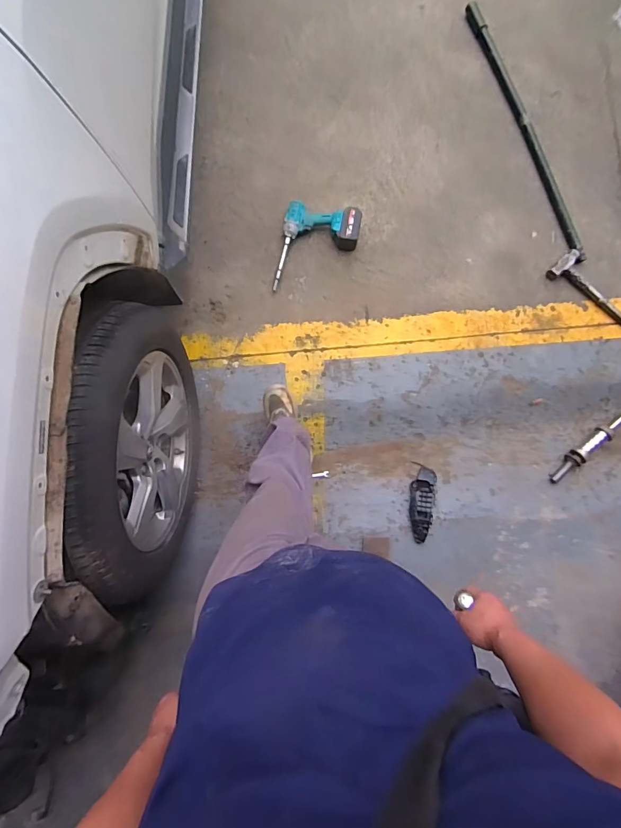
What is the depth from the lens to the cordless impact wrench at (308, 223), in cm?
141.9
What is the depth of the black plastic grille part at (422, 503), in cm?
137.6
